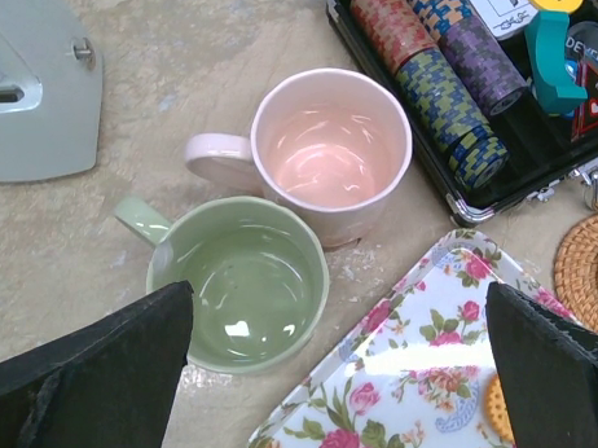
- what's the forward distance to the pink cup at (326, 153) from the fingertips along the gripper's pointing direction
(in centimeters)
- I'd say 19 cm.
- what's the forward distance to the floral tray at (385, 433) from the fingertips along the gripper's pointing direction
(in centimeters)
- I'd say 2 cm.
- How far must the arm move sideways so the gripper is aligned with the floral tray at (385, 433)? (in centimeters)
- It comes to 2 cm to the right.
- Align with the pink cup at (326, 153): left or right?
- Should be left.
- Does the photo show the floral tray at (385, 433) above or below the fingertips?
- The floral tray at (385, 433) appears below the fingertips in the photo.
